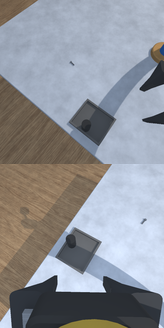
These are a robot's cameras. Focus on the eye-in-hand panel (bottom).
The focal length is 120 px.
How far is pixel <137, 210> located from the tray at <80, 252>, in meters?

That's roughly 0.217 meters.

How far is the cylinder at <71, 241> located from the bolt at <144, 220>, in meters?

That's roughly 0.224 meters.

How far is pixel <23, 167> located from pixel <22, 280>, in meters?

That's roughly 1.271 meters.

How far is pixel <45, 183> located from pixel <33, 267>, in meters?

That's roughly 0.901 meters.

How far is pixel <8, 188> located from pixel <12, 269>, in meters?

That's roughly 0.908 meters.

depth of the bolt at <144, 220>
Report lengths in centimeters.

Roughly 36.6 centimeters from the viewpoint.

